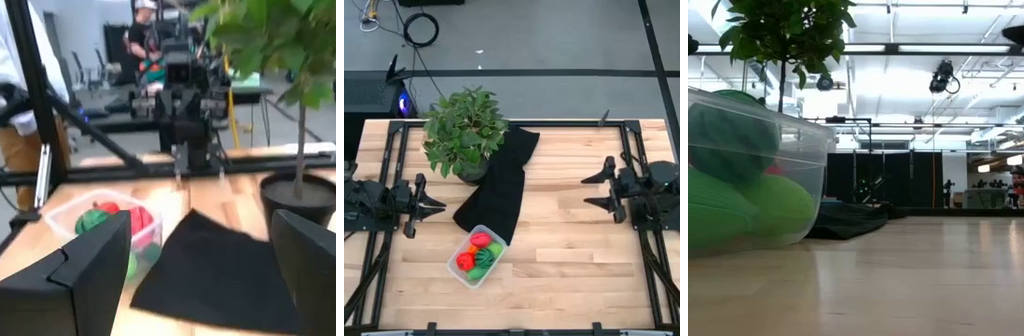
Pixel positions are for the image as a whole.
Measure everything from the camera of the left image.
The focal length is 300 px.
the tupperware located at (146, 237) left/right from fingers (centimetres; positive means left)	+5.5
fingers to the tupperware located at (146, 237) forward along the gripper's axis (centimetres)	26.8
